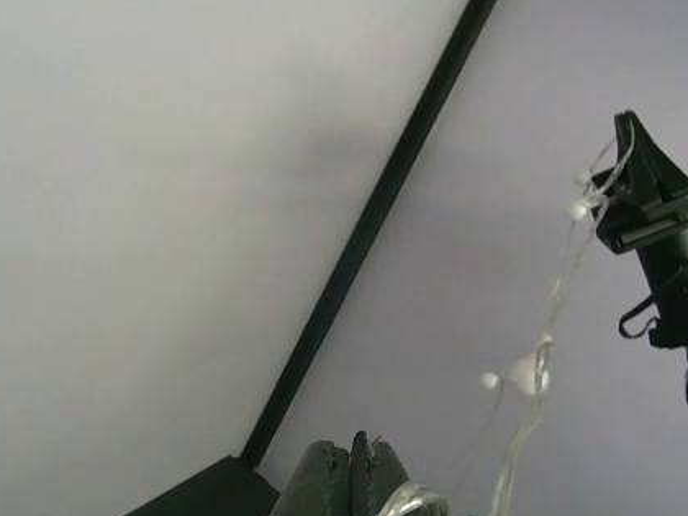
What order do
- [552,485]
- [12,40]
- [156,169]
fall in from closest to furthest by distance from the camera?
[12,40]
[156,169]
[552,485]

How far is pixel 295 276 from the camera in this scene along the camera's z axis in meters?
0.871

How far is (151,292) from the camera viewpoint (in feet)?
1.981

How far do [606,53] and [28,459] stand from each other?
820 mm

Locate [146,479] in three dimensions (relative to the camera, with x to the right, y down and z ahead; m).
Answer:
(-0.248, 0.278, 0.811)

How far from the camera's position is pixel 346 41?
66.4cm

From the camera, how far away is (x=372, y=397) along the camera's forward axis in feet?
3.289

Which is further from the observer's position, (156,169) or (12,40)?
(156,169)

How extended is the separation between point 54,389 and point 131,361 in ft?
0.296

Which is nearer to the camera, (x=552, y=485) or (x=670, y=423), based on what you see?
(x=670, y=423)

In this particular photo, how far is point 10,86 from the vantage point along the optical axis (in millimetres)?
371

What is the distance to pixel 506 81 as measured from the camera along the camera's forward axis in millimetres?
895

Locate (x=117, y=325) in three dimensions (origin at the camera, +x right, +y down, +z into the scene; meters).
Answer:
(-0.206, 0.061, 0.585)

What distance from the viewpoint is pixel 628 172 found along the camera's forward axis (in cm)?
50.9

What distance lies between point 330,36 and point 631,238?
33.8cm

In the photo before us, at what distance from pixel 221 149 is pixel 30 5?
237mm

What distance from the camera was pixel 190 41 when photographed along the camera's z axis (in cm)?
47.3

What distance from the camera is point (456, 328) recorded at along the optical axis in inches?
37.07

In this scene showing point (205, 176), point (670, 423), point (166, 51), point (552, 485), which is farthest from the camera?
point (552, 485)

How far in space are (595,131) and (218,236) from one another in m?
0.524

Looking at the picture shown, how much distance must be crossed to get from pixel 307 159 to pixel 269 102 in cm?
13.1

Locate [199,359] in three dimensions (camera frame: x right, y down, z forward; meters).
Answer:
(-0.170, 0.119, 0.758)
